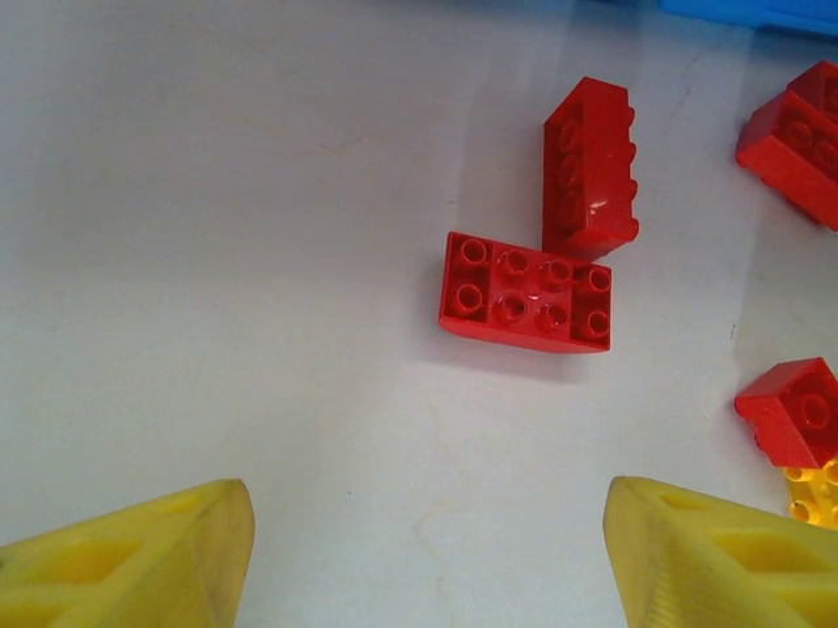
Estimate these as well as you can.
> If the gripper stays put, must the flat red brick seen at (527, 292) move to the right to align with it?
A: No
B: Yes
A
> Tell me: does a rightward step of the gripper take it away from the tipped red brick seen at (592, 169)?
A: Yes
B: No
B
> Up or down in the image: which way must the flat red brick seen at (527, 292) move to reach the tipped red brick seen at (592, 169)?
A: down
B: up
B
